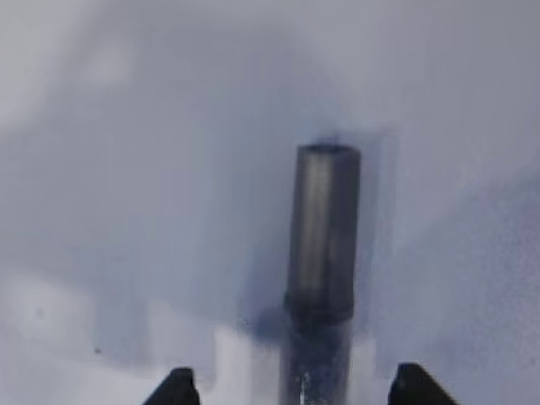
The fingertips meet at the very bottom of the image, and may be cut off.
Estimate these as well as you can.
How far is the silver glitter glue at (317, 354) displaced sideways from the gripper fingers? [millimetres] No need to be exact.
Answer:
right by 5 mm
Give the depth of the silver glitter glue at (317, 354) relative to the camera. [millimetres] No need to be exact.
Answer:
approximately 123 mm
